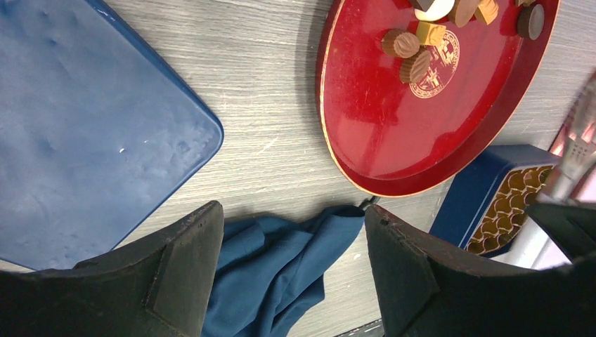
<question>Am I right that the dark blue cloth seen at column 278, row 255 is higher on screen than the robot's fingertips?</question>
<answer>no</answer>
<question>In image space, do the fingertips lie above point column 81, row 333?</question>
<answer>yes</answer>
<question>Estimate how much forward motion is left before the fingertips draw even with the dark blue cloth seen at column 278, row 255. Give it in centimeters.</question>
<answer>5.1</answer>
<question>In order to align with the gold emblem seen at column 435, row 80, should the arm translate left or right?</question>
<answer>right</answer>
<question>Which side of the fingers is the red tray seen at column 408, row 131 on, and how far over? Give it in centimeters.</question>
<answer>right: 13.2</answer>
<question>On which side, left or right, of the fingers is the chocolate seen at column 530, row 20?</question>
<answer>right</answer>
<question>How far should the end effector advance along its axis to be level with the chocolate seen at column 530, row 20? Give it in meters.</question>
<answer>0.254</answer>
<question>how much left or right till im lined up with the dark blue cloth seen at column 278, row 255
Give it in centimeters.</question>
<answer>left: 1.7</answer>
